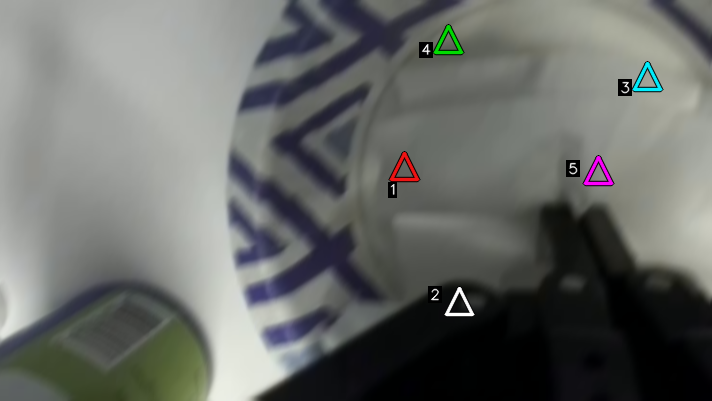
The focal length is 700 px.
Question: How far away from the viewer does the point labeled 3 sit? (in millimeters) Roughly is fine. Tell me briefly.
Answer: 159 mm, roughly.

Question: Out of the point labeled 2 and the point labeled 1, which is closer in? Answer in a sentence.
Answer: The point labeled 2 is in front.

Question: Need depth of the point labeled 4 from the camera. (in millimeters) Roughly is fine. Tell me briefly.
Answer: 183 mm.

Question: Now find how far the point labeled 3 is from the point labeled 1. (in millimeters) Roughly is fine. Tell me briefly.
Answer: Estimated: 63 mm.

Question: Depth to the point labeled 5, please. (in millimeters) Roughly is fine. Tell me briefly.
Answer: Somewhere near 160 mm.

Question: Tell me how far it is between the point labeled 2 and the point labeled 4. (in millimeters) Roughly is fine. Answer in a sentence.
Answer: It's about 88 mm.

